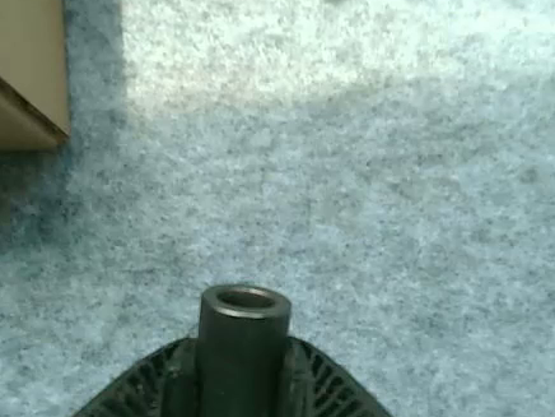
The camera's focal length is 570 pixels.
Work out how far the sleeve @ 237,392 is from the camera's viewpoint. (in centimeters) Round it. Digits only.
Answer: 11
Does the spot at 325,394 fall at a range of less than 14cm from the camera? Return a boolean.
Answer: True
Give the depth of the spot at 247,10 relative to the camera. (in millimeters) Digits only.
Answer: 161
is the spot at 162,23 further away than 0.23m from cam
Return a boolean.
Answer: False
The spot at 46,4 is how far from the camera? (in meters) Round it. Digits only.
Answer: 0.15
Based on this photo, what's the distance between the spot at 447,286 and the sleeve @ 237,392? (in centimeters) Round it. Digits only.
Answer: 6
